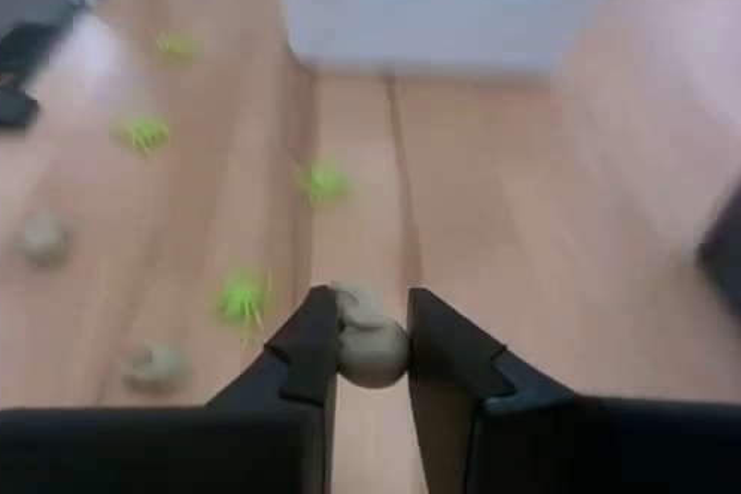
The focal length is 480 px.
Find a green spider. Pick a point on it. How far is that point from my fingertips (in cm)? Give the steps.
Where the fingertips would meet: at (362, 308), depth ~ 10.9 cm
Green spider: at (148, 135), depth ~ 26.7 cm
Forward = object depth - fingertip depth = 26.7 - 10.9 = 15.8 cm
Right of the fingertips ~ -10.3 cm
Down from the fingertips ~ -6.9 cm
Straight-line distance = sqrt(forward**2 + right**2 + down**2) = sqrt(15.8**2 + (-10.3)**2 + (-6.9)**2) = 20.1 cm
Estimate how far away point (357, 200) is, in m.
0.24
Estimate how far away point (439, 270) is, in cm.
20.7
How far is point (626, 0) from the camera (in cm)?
39.0
